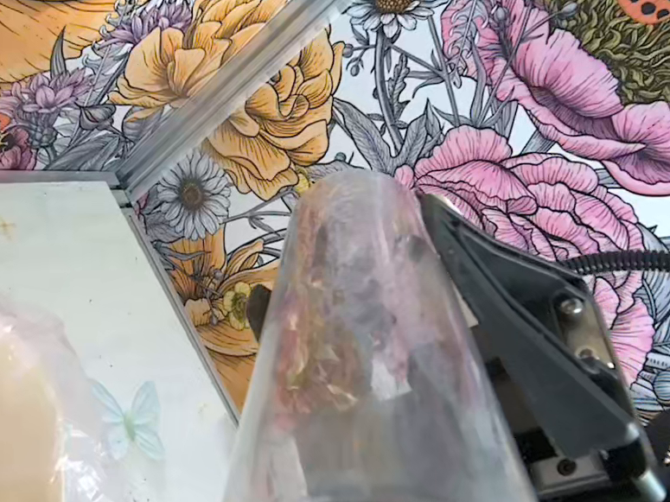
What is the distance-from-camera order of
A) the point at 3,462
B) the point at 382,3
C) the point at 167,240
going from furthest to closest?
1. the point at 167,240
2. the point at 382,3
3. the point at 3,462

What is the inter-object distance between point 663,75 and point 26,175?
698mm

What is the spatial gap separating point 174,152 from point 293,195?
192 mm

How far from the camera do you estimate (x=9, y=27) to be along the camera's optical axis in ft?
1.522

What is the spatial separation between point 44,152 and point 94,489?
57.7cm

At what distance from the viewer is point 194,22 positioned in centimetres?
63.4

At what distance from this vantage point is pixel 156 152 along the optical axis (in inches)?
32.23

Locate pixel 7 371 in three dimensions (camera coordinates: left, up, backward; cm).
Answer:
(12.8, -4.4, -20.7)

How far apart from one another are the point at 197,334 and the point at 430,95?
41.6cm

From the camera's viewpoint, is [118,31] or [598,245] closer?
[118,31]

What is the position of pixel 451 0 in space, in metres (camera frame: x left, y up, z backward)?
(-0.123, 0.266, -0.697)

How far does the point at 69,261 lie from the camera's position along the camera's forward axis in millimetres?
633

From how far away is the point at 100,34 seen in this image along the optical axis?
21.66 inches

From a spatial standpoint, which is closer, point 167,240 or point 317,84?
point 317,84

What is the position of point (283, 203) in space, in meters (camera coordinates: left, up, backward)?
(0.077, 0.060, -0.788)

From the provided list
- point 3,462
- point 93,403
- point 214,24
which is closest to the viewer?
point 3,462

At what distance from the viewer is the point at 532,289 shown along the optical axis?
0.683 ft

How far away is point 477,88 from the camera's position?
0.699m

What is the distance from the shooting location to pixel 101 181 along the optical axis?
793 mm

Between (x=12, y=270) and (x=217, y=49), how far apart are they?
35.4 cm

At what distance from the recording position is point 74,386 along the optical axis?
0.223m

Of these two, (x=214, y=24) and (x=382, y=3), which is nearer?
(x=214, y=24)

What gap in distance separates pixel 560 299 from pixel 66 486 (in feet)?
0.593
